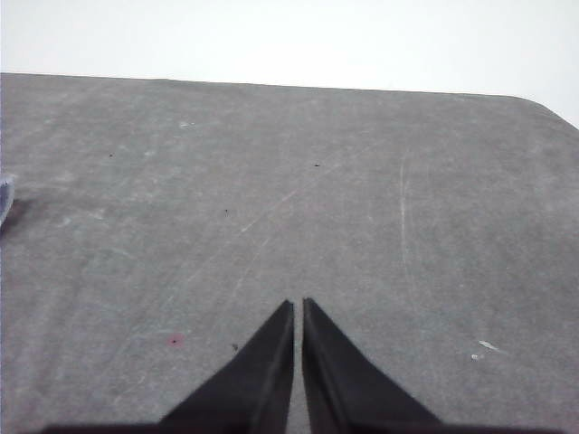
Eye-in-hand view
Prompt: Give me the depth of point (280,200). Round it.
Response: Around 0.39m.

Prompt: How far away does point (381,376) sit from the point where this was shot? Round it.
Response: It's roughly 0.08m from the lens.

Prompt: Which is farther from the spot the photo was taken from, point (166,43) or point (400,303)?
Response: Point (166,43) is the farther one.

Prompt: How much distance lies between point (166,43) and point (280,200), point to point? Round it.
Response: Best guess: 0.42m.

Prompt: What's the depth to point (42,278)? Round it.
Response: 0.29m from the camera.

Prompt: What is the depth value of point (363,24)? Round it.
Response: It's roughly 0.64m from the lens.

Prompt: what is distance of point (250,38) to the camera
Round it.
Response: Its depth is about 0.65m.

